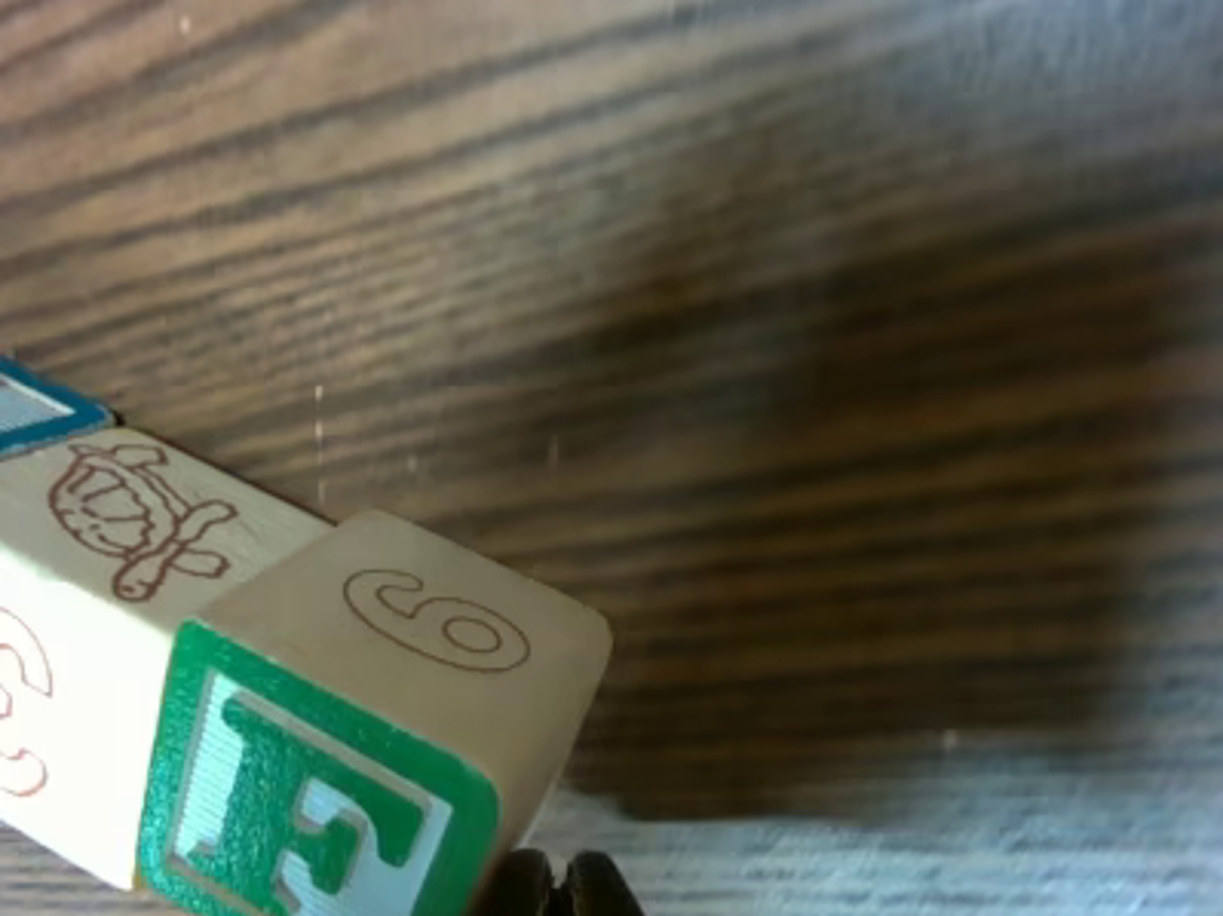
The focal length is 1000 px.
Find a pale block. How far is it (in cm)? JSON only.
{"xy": [72, 546], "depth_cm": 8.7}
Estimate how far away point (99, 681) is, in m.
0.084
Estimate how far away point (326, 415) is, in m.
0.103
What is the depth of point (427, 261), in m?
0.094
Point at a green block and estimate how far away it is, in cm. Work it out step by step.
Pixel: (317, 819)
Edges: (155, 750), (462, 911)
Apparent size = sqrt((462 - 155)^2 + (911 - 750)^2) = 347 px
True size ≈ 2.9 cm
Depth = focal length * true size / apparent size = 1000 * 2.9 / 347 = 8.4 cm
